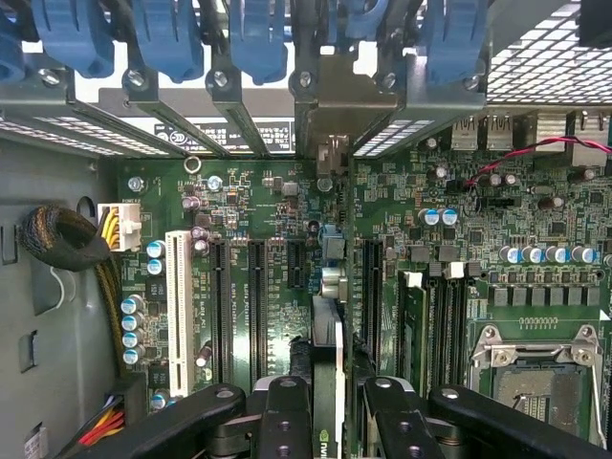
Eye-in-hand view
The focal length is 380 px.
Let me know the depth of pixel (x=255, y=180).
20.0 cm

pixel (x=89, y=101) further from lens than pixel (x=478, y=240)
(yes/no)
no

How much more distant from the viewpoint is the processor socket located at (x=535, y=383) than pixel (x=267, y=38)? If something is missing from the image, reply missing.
13.3 cm

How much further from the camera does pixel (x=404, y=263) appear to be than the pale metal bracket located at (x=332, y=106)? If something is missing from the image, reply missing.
11.1 cm

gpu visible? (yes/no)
yes

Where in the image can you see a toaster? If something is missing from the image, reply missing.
missing

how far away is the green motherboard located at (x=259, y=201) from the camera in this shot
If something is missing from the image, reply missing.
20.1 cm

